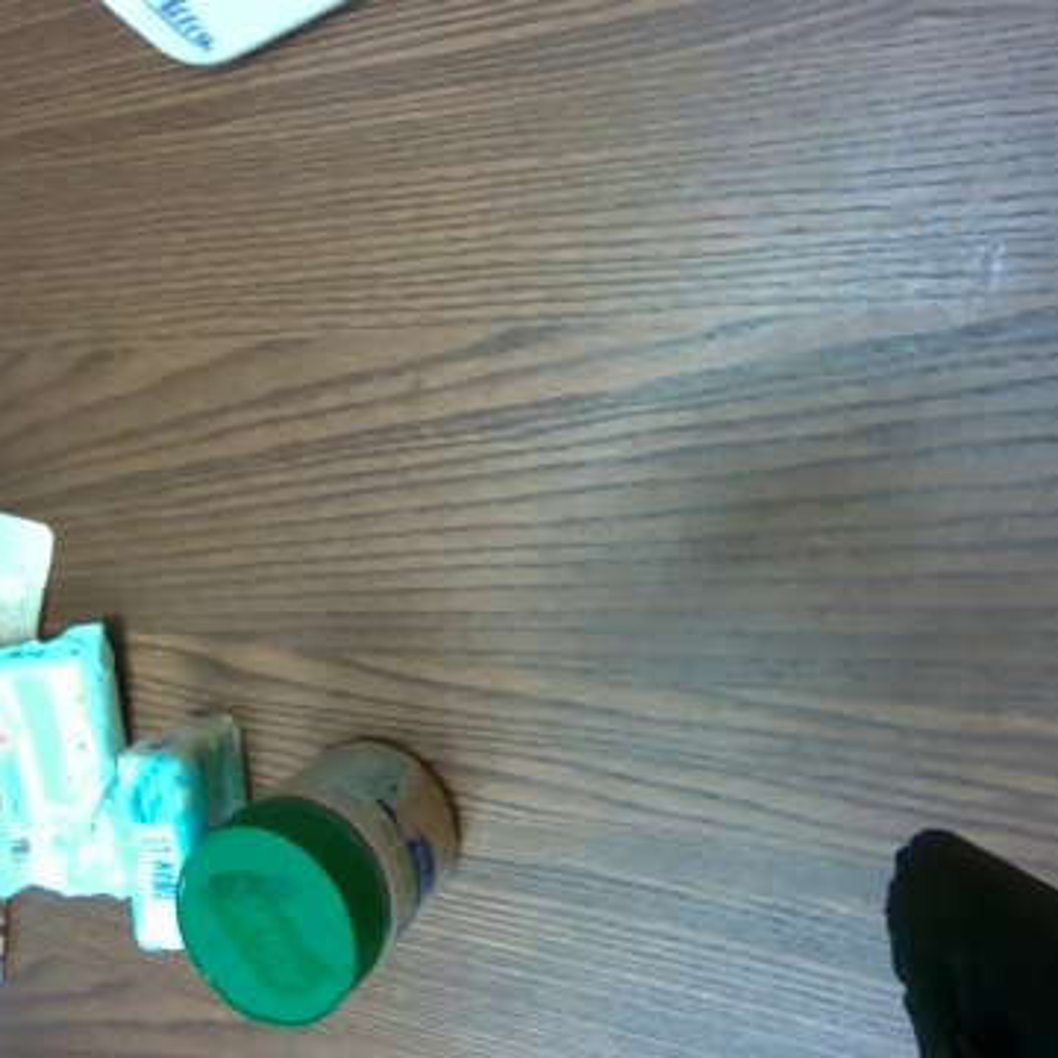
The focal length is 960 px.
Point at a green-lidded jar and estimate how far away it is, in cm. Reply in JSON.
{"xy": [310, 880], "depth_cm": 28.5}
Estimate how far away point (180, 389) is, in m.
0.38
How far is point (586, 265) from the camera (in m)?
0.31
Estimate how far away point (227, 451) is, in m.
0.37
